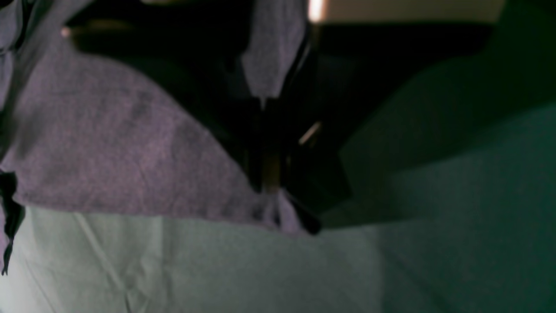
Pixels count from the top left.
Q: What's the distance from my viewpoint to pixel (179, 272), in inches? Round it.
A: roughly 6 in
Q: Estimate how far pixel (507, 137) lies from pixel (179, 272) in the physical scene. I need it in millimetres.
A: roughly 185 mm
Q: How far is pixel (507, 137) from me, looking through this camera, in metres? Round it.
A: roughly 0.08 m
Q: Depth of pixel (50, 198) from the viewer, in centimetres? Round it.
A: roughly 24 cm
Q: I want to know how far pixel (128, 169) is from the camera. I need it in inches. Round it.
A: roughly 7 in
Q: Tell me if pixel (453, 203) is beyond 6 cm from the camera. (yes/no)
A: yes
